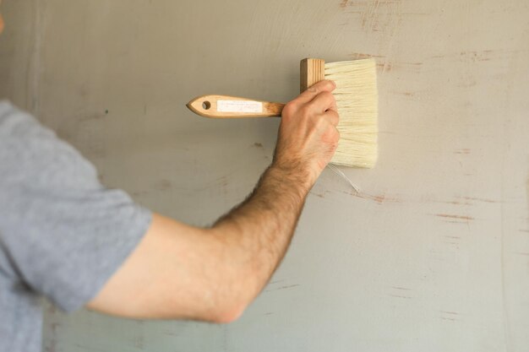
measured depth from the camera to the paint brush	107.4 centimeters
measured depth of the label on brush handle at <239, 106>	102.8 centimeters
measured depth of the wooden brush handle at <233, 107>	102.5 centimeters
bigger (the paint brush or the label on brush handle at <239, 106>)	the paint brush
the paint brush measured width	14.4 centimeters
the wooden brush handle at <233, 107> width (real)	2.9 centimeters
